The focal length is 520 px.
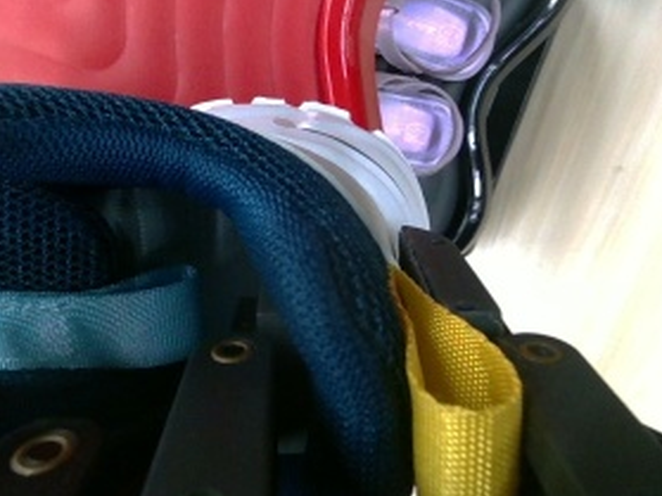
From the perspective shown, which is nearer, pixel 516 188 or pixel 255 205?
pixel 255 205

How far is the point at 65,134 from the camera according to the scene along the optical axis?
7.7 cm

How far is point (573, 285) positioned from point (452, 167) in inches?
6.62

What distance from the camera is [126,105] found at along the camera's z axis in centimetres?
8.1

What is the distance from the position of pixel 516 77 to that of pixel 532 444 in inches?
17.13

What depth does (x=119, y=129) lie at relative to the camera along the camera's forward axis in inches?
3.11

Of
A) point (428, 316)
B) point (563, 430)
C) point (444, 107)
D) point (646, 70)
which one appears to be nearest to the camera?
point (563, 430)

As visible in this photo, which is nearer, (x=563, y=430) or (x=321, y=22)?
(x=563, y=430)

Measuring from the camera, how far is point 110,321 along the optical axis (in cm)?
9.0

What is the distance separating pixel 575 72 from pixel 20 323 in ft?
1.506

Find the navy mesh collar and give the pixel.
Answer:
[281,226]

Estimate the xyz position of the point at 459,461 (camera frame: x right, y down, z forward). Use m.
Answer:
(0.015, 0.026, 0.064)

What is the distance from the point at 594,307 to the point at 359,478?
0.432m

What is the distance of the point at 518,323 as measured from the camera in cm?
47.4

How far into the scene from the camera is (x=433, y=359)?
0.079 meters

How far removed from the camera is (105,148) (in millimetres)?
79

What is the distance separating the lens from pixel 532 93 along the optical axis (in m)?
0.448

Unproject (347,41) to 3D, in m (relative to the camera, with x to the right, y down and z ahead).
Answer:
(0.006, -0.074, 0.183)
